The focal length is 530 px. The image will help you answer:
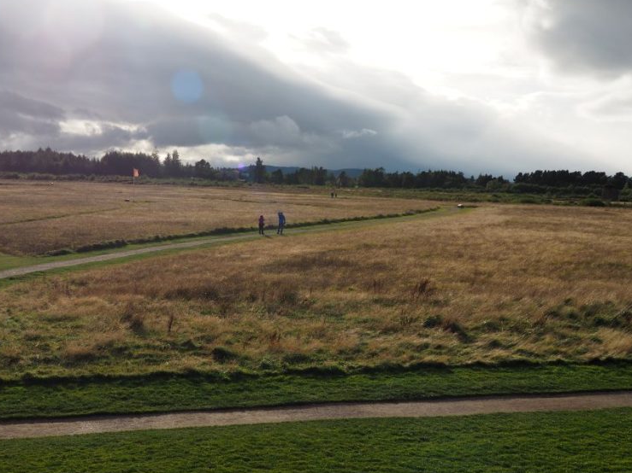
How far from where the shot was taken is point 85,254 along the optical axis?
4040 centimetres

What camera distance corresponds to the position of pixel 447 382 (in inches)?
619

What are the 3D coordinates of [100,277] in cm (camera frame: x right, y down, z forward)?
(-1220, 235, 2981)

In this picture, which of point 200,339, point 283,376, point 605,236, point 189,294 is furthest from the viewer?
point 605,236

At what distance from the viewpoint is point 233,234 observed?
55.2m

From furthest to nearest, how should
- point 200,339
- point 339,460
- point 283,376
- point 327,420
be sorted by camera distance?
point 200,339 → point 283,376 → point 327,420 → point 339,460

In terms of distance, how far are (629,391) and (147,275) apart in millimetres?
24277

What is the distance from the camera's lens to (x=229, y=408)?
45.7 ft

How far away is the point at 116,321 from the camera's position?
2075 cm

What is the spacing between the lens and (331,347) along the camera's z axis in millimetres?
18239

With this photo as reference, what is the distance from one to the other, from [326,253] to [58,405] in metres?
27.6

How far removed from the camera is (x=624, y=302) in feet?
78.3

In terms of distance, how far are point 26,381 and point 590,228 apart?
216ft

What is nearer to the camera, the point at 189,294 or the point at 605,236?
the point at 189,294

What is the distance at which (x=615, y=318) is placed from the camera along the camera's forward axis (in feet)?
71.1

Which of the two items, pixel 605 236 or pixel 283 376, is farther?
pixel 605 236

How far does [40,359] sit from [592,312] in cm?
2140

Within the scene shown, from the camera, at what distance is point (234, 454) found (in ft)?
37.2

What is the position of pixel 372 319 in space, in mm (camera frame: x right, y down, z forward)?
(2307, 3417, 21768)

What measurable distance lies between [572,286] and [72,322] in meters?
24.3

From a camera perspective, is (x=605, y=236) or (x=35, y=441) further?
(x=605, y=236)

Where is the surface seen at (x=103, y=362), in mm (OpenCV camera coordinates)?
(-6736, 4008, 16741)

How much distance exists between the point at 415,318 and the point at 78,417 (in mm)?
13262
